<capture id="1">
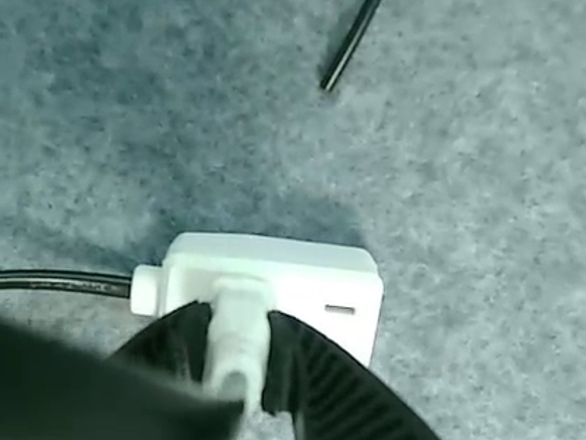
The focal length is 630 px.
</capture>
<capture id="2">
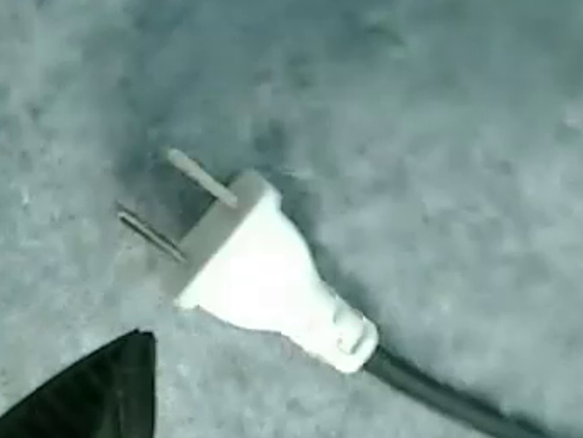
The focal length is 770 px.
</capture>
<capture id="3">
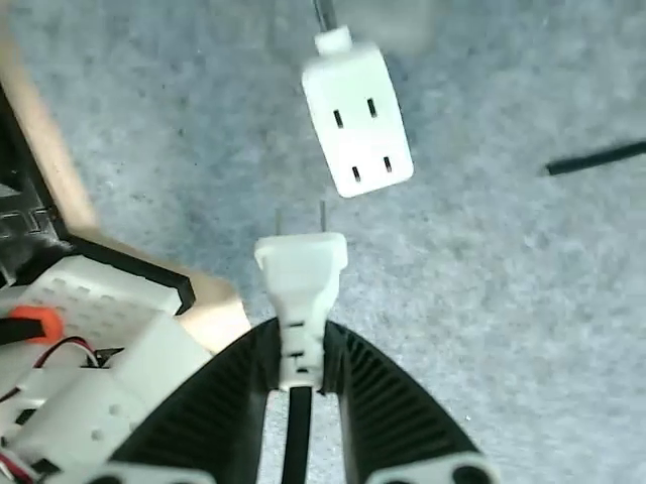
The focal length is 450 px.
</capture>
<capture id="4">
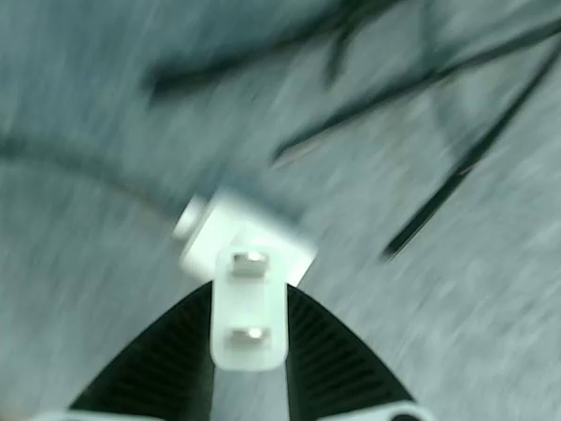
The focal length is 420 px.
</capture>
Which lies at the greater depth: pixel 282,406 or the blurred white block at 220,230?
pixel 282,406
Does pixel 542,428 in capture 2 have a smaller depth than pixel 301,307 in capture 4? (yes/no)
No.
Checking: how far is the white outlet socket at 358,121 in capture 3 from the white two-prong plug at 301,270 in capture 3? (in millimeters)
62
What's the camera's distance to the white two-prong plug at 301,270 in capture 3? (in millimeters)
124
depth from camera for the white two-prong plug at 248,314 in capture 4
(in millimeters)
105
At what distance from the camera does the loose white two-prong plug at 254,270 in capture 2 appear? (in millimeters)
125
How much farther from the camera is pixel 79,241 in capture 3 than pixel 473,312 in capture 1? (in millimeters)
36
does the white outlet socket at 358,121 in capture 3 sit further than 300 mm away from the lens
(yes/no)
No.
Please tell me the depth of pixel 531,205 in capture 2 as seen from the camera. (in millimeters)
135
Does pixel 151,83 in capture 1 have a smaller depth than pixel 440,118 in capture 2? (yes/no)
No.
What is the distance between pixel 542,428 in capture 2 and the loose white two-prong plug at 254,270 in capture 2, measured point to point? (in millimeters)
71
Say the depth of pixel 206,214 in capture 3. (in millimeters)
200
